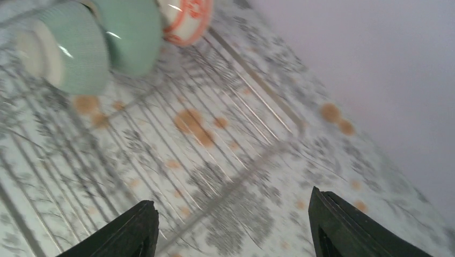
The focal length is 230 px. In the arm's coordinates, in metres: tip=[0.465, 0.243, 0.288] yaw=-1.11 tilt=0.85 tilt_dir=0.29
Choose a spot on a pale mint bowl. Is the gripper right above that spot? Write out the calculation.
Pale mint bowl: at (62, 47)
Where the gripper would land: (200, 220)
Offset right in the picture ≈ -0.161 m
Offset up in the picture ≈ 0.165 m
Picture right, in the arm's axes = (cos(yaw), sin(yaw)) = (cos(-1.11), sin(-1.11)) = (0.445, -0.896)
Picture up, in the arm's axes = (-sin(yaw), cos(yaw)) = (0.896, 0.445)
Move = offset right · picture right + offset up · picture up = -0.161 · (0.445, -0.896) + 0.165 · (0.896, 0.445) = (0.076, 0.218) m
New position = tip + move = (0.465, 0.243) + (0.076, 0.218) = (0.541, 0.461) m
Distance to move = √(0.076² + 0.218²) = 0.231 m
Lined up (within 0.02 m)? 0.231 ≥ 0.02, so no
